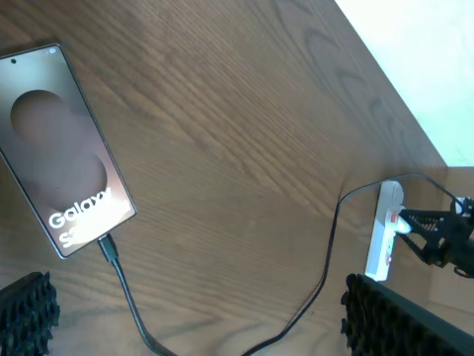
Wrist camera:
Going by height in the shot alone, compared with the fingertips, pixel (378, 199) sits higher.
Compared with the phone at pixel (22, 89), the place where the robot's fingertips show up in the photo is lower.
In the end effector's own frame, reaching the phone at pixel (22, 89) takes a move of 14.0 cm left, 2.6 cm up and 17.6 cm forward.
